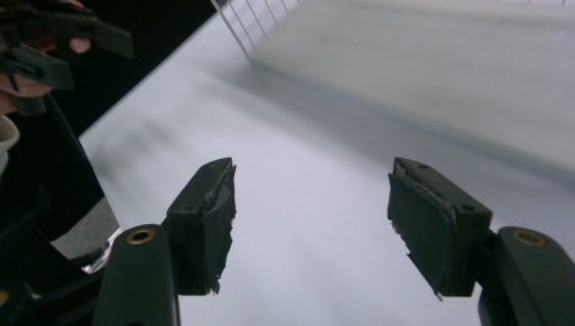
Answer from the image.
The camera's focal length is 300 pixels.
From this vantage point, how far off is the spot at pixel 87,192?
[1] 1219 millimeters
[2] 704 millimeters
Answer: 1
The spot at pixel 342,261 or the spot at pixel 357,88, which one's closer?
[1] the spot at pixel 342,261
[2] the spot at pixel 357,88
Answer: 1
At what distance from the camera does the spot at pixel 303,42 appear?
[1] 384 millimeters
[2] 760 millimeters
Answer: 1
How far from the camera would you say the spot at pixel 167,159 is?
[1] 142 millimeters
[2] 235 millimeters
[3] 388 millimeters
[4] 642 millimeters
Answer: 3
Give me the direct distance from the spot at pixel 342,261 to the spot at pixel 303,42.
[1] 447 millimeters
[2] 281 millimeters
Answer: 2
Which one is deeper in the image, the spot at pixel 403,68 or the spot at pixel 411,268?
[1] the spot at pixel 411,268
[2] the spot at pixel 403,68
Answer: 2
